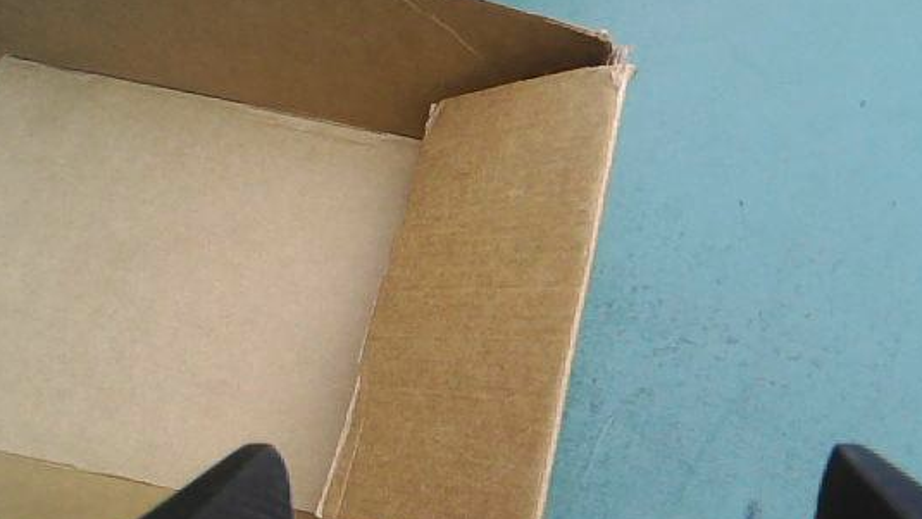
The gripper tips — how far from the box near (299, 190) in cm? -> That's about 29.6 centimetres.
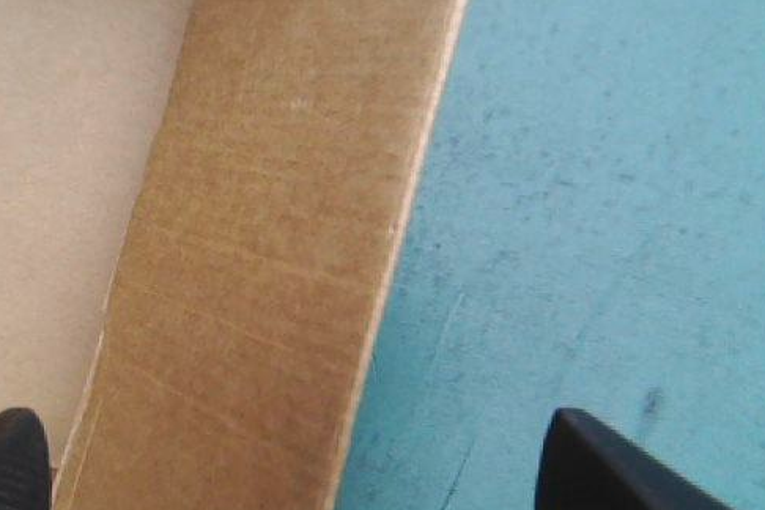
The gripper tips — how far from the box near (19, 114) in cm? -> That's about 19.4 centimetres.
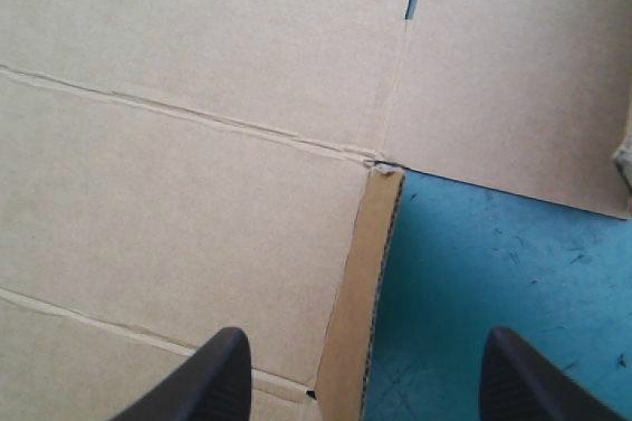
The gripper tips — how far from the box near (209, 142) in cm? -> That's about 15.5 centimetres.
